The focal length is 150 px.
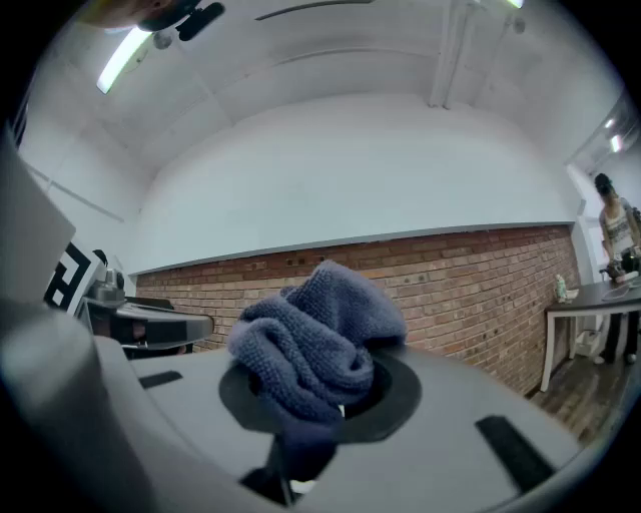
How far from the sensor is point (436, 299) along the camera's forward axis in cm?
68.8

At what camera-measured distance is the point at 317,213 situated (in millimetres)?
775

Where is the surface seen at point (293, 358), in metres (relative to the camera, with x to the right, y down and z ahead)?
(-0.014, 0.048, 0.063)

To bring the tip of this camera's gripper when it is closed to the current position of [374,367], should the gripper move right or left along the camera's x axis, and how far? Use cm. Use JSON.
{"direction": "right", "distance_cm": 3.3}

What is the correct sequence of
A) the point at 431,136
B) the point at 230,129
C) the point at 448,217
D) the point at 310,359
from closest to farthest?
1. the point at 310,359
2. the point at 448,217
3. the point at 431,136
4. the point at 230,129

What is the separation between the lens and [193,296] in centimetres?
95.5

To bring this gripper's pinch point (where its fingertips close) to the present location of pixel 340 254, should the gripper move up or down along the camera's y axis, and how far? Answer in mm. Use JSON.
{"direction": "up", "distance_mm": 62}

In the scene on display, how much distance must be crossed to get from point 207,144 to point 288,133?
1.196m

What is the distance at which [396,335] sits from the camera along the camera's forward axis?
0.077 m

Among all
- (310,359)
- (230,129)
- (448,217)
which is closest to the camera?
(310,359)

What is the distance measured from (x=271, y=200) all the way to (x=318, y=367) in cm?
93.4

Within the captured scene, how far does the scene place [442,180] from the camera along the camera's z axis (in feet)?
2.337

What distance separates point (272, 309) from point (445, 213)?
36.62 inches

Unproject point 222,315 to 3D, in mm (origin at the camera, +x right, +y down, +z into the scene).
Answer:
(-676, 394, 870)

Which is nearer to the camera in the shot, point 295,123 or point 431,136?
point 431,136

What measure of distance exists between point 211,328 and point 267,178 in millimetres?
1009

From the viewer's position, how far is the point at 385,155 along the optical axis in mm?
816

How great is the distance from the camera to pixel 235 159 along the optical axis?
1062 millimetres

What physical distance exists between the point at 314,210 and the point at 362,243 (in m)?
0.319

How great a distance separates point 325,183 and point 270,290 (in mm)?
698

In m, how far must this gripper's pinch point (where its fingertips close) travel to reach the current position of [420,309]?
0.811

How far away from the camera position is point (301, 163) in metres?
0.899

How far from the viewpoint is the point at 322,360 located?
62mm

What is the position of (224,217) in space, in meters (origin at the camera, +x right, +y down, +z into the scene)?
(-0.661, -0.259, 0.893)

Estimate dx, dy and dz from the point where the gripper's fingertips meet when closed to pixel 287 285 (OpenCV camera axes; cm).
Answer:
(-19.8, 11.2, 74.3)

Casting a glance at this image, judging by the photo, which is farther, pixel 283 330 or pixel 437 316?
pixel 437 316

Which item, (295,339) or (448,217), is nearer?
(295,339)
